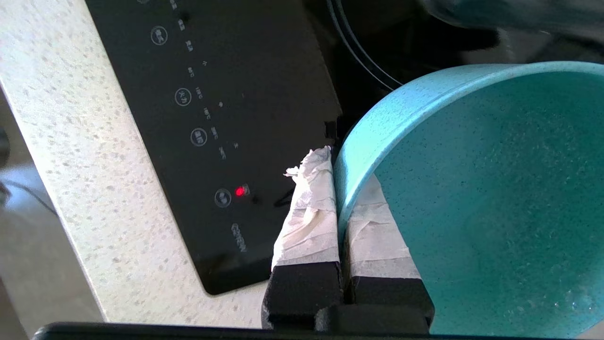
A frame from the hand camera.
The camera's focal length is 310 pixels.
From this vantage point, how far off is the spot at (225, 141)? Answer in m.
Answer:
0.230 m
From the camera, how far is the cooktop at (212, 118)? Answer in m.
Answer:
0.229 m
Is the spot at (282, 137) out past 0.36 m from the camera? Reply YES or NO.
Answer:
NO
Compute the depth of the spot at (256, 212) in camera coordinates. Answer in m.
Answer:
0.234 m
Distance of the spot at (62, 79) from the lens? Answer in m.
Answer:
0.239 m
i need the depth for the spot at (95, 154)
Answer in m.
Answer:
0.243 m
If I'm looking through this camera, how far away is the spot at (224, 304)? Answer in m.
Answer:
0.245 m
